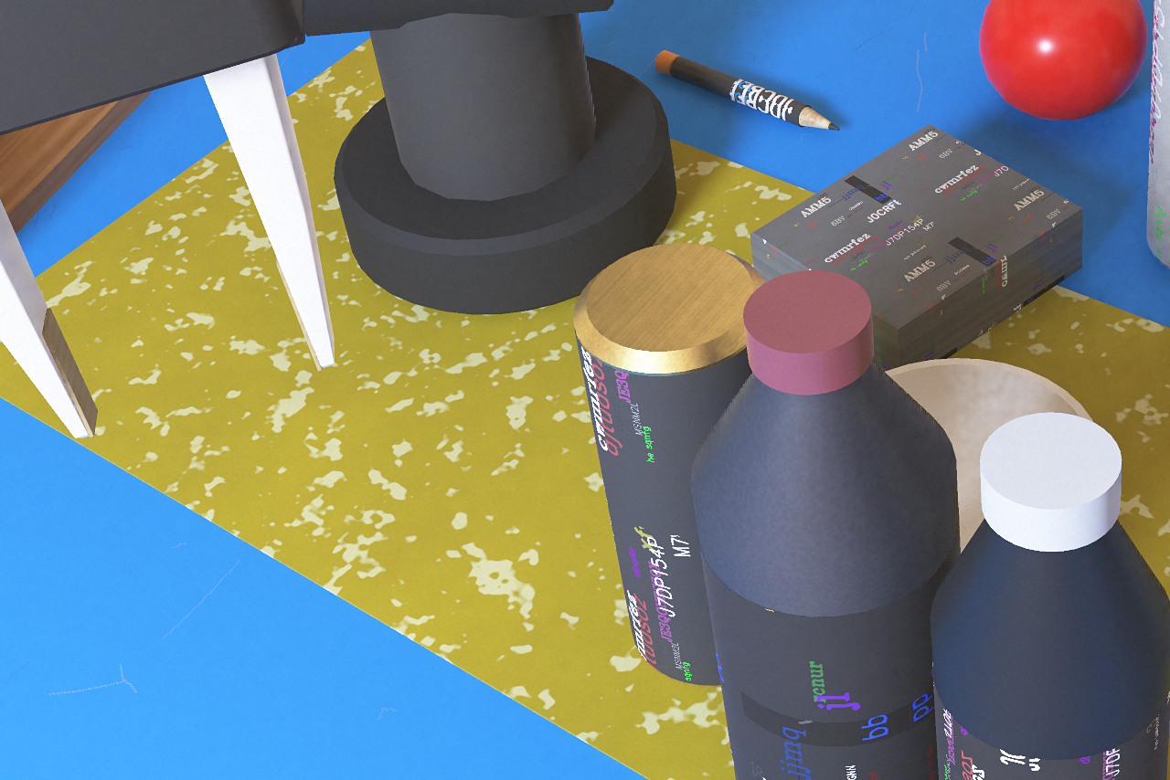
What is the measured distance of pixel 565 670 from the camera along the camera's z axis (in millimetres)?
683

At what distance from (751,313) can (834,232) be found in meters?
0.26

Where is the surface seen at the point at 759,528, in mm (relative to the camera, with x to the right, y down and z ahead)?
(42, 33, 539)

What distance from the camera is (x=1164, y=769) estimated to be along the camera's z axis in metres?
0.54

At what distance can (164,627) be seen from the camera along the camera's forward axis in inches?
28.41

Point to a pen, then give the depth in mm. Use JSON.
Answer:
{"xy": [740, 91], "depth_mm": 885}

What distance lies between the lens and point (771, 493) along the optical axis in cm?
53.6

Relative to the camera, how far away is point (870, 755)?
583 millimetres

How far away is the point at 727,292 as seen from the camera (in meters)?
0.60

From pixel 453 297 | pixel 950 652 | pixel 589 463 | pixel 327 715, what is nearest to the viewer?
pixel 950 652

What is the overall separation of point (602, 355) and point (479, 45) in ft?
0.69

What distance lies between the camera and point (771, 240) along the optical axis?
779 millimetres

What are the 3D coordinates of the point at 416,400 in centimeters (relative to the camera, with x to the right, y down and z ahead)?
(-5.9, 0.4, 78.6)

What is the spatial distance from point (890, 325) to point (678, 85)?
208 mm

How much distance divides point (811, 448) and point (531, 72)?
0.945 ft

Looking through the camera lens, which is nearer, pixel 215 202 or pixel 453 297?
pixel 453 297

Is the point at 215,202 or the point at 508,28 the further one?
the point at 215,202

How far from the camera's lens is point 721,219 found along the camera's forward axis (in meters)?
0.84
